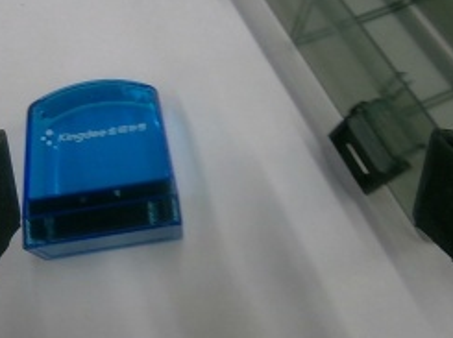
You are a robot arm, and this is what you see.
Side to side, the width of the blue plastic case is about 5 centimetres.
